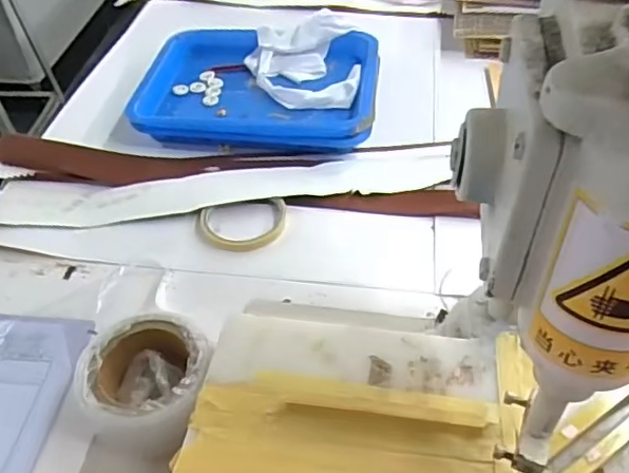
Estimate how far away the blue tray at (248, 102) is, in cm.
75.5
